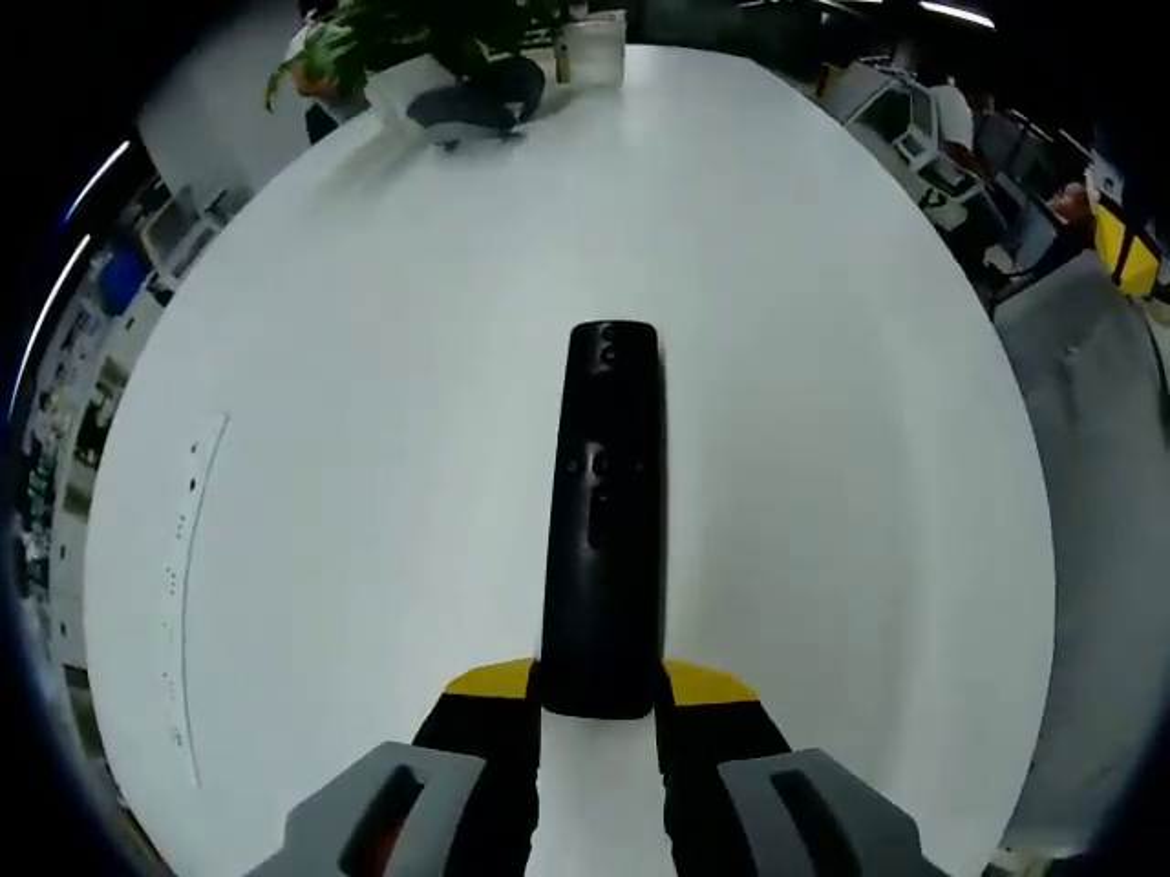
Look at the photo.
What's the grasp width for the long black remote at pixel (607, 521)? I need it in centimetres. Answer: Around 3.7 centimetres across.
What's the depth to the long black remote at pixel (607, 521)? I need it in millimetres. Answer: 122 millimetres or so.
